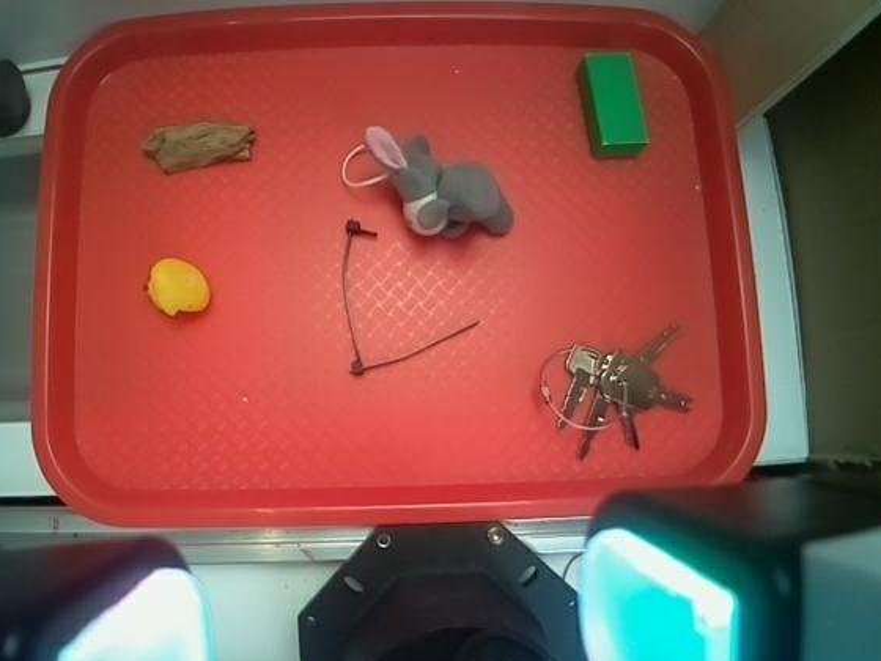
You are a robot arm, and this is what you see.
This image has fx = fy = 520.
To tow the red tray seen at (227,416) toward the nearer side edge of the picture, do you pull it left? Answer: yes
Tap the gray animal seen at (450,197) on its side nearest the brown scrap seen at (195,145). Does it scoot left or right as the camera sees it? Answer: right
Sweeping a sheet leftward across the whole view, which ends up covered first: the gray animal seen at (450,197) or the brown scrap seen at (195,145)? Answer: the gray animal
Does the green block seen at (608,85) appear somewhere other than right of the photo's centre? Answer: no
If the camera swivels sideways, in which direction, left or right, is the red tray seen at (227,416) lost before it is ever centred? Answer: right
